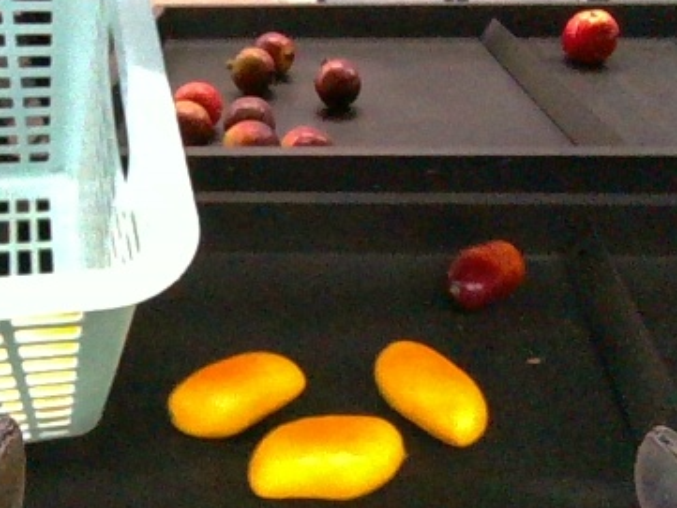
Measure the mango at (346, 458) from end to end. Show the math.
Physical size: about 11.7 cm
Endpoints: (250, 458), (406, 458)
Size in pixels = 406 - 250 = 156 px
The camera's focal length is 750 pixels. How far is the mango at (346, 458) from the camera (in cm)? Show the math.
Distance from the camera = focal length * physical size / size in pixels = 750 * 11.7 / 156 = 56.2 cm
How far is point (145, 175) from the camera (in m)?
0.30
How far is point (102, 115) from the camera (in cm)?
42.1
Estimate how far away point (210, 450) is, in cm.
57.7
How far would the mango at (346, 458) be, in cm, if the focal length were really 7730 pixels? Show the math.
Distance from the camera = focal length * physical size / size in pixels = 7730 * 11.7 / 156 = 579.8 cm
